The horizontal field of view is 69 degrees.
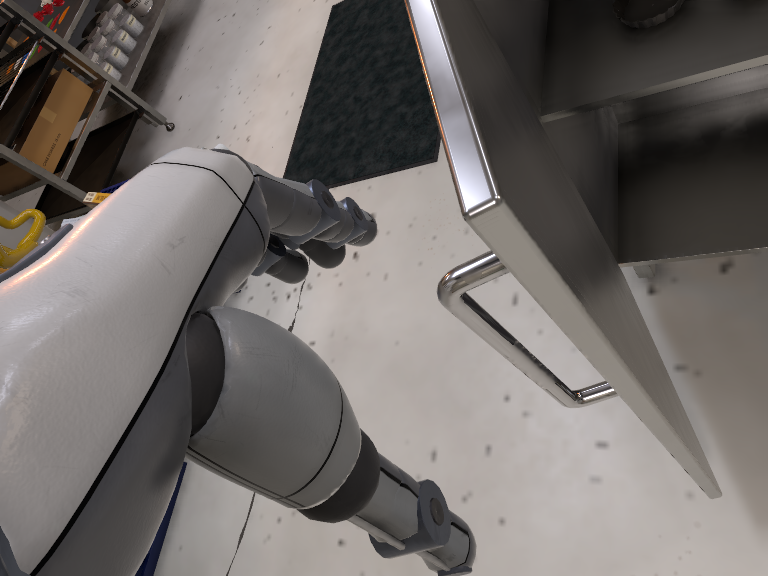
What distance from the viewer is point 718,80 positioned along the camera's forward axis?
95.5 centimetres

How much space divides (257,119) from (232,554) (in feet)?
4.95

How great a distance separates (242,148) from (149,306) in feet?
7.01

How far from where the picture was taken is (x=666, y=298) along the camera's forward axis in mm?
1010

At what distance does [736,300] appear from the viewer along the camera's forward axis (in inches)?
37.19

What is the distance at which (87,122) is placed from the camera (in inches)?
86.64

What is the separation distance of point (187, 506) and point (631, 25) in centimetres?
143.4

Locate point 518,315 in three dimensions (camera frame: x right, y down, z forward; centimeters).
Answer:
(27.8, 5.7, 116.1)

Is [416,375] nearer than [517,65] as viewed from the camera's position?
No

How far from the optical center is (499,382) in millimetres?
1122

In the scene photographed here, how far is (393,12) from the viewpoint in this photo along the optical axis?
6.258 feet

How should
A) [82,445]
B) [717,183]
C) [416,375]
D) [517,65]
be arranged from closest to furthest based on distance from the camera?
[82,445] < [517,65] < [717,183] < [416,375]

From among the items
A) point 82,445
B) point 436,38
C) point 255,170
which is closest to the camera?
point 82,445

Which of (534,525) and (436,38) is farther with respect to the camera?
(534,525)

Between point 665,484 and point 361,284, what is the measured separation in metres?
0.82

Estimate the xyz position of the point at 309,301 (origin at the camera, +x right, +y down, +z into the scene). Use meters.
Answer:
(-0.203, 0.037, 1.536)

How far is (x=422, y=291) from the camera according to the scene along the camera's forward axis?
1.33 metres

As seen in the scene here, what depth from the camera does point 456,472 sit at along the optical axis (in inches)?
42.99

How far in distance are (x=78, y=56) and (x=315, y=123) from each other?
3.510ft

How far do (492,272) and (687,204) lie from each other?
32.20 inches

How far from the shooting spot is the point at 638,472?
0.92 m

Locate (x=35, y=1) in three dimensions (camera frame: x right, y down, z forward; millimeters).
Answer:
(-2304, -1894, 3718)
